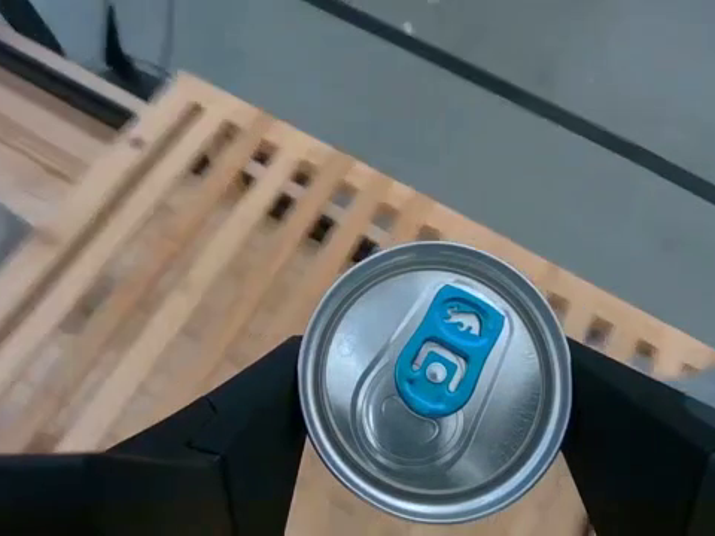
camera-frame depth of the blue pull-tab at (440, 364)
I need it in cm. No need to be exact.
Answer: 9 centimetres
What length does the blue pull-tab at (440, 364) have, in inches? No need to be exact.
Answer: 1 inch
